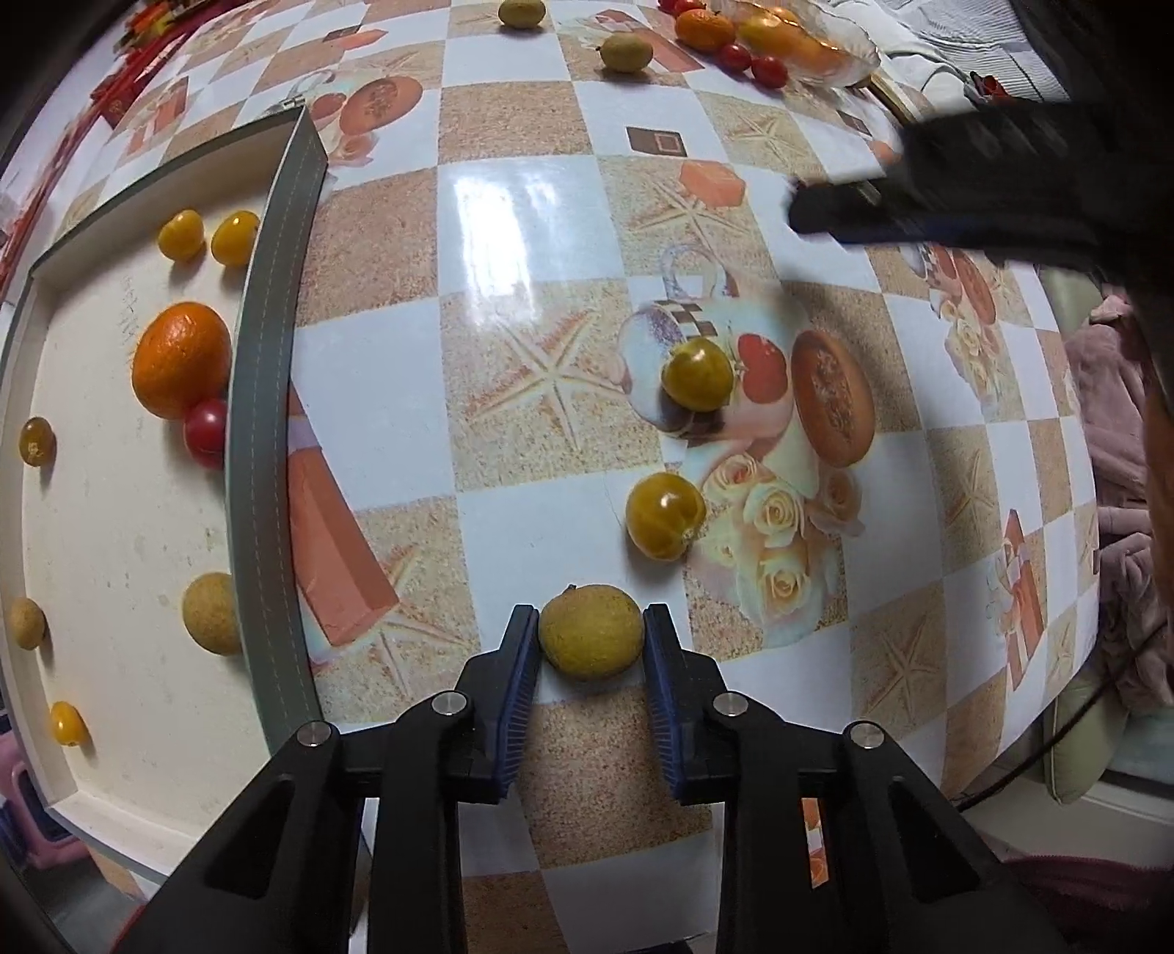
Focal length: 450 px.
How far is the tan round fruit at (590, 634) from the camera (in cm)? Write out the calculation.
Real size ≈ 2.4 cm
Edges: (586, 586), (595, 679)
Size in the image = √((595 - 586)² + (679 - 586)²) = 93 px
Depth = focal length · real size / size in the image = 450 · 2.4 / 93 = 11.6 cm
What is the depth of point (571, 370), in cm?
13.8
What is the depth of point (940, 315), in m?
0.171
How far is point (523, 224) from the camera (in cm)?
14.0
